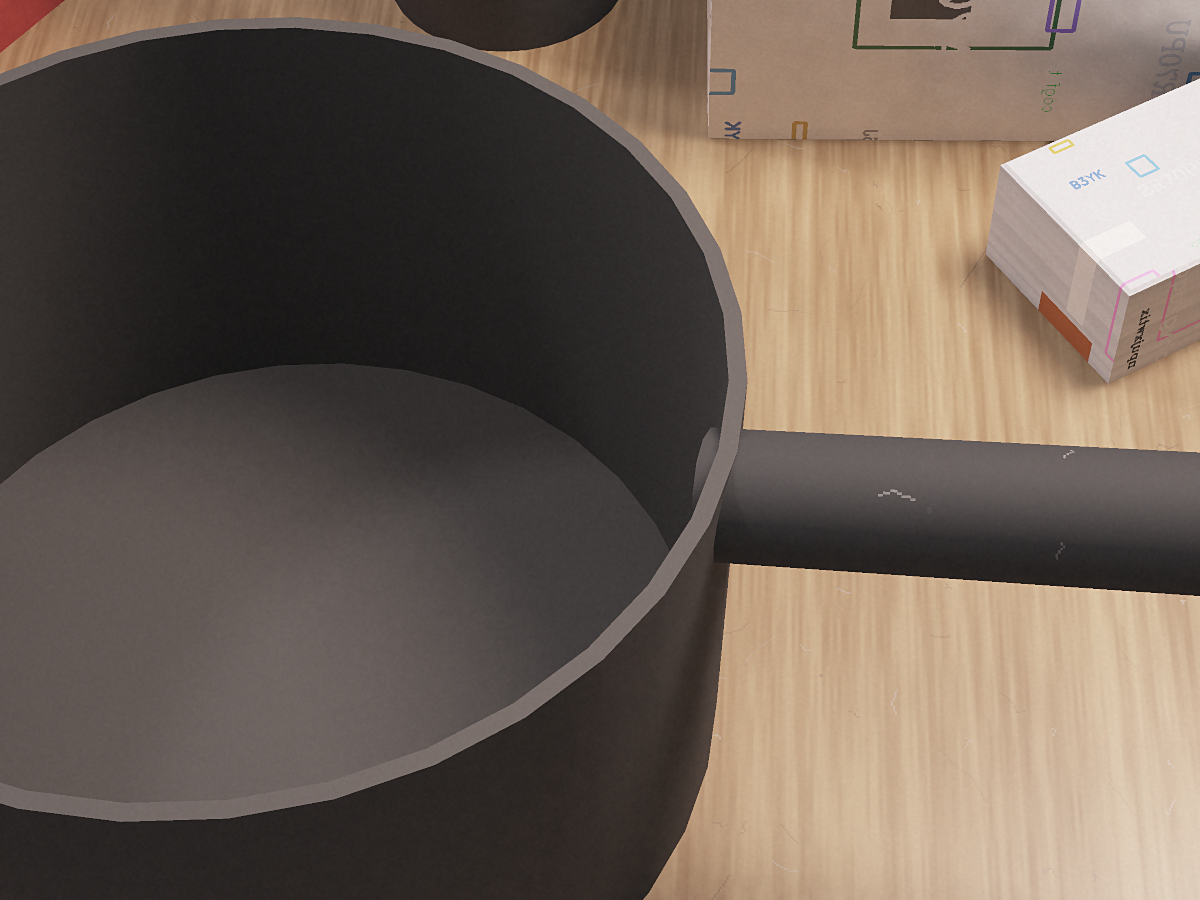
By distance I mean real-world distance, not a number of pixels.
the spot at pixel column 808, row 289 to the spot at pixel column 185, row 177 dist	14.2 cm
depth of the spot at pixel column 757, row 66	52.1 cm
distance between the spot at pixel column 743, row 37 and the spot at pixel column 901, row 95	4.1 cm
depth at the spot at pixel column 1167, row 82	52.1 cm
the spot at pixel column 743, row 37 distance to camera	51.4 cm
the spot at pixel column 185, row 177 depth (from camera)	44.7 cm
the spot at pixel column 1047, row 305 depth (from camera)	49.9 cm
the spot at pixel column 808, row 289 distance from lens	50.9 cm
